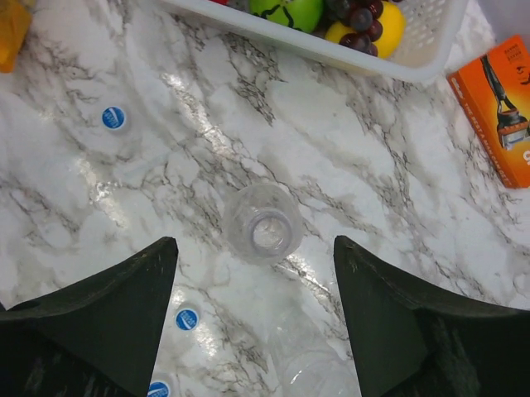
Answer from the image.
Question: Output the position of the bottle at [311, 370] minus the position of the fingertips, along camera axes x right, y down, z forward, in cm.
Answer: (6.3, 19.7, 26.2)

Question: Measured from the gripper fingertips, where does the marble sit? Use cm and the camera axes x right, y down, z forward, and give x, y, z.
Answer: (15.1, -7.2, 26.9)

